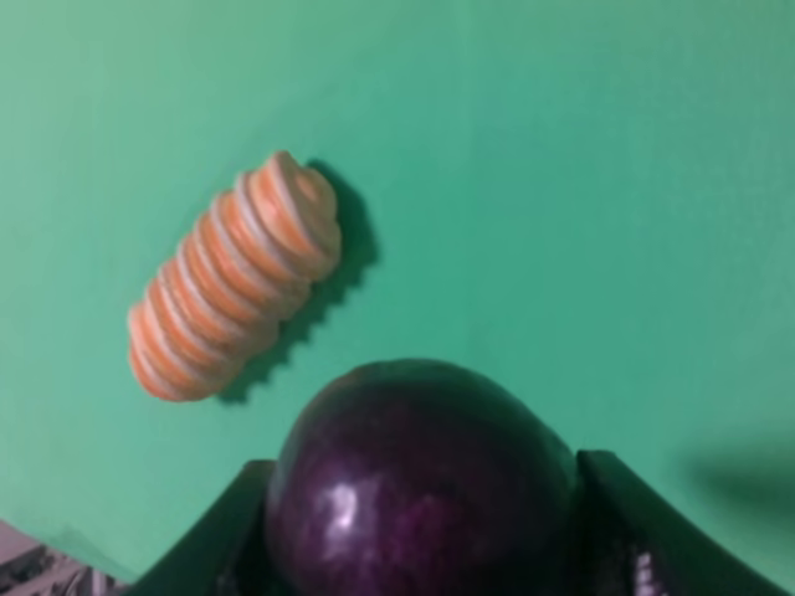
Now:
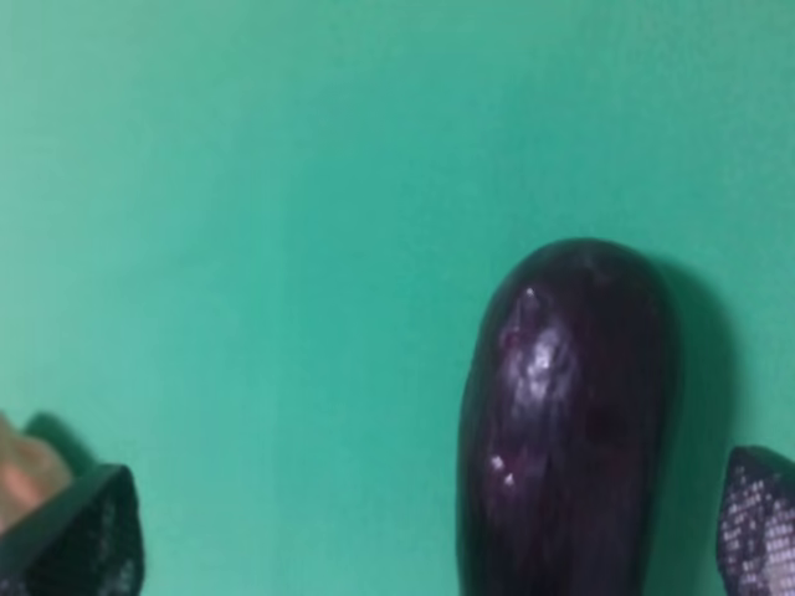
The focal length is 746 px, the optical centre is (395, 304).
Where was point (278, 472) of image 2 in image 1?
[473, 177]
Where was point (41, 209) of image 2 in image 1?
[309, 23]
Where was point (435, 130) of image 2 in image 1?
out of view
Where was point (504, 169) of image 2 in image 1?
out of view
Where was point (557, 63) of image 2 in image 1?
out of view
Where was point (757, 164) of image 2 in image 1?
out of view
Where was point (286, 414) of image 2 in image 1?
[476, 134]
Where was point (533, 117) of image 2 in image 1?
out of view
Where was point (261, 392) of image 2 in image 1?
[459, 122]
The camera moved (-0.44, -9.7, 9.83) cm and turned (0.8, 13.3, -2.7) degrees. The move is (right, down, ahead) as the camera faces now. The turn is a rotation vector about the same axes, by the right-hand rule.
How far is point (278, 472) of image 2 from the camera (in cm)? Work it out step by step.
In image 1: (473, 177)
Lens distortion: small
Corrected for the turn = (473, 177) rotated by (-0.8, -13.3, 2.7) degrees = (305, 187)
Shift in y = 187 − 472 = -285 px
Pixels from centre = 187 − 304 = -117 px
Depth = (focal length × move down − pixels from centre × move ahead) ÷ shift = (746 × (-9.7) − (-117) × 9.83) ÷ (-285) = (-7236.2 − (-1150.11)) ÷ (-285) = -6086.09 ÷ (-285) = 21.4 cm
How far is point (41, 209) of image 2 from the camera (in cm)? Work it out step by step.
In image 1: (309, 23)
Lens distortion: small
Corrected for the turn = (309, 23) rotated by (-0.8, -13.3, 2.7) degrees = (141, 12)
Shift in y = 12 − 209 = -197 px
Pixels from centre = 12 − 304 = -292 px
Depth = (focal length × move down − pixels from centre × move ahead) ÷ shift = (746 × (-9.7) − (-292) × 9.83) ÷ (-197) = (-7236.2 − (-2870.36)) ÷ (-197) = -4365.84 ÷ (-197) = 22.2 cm
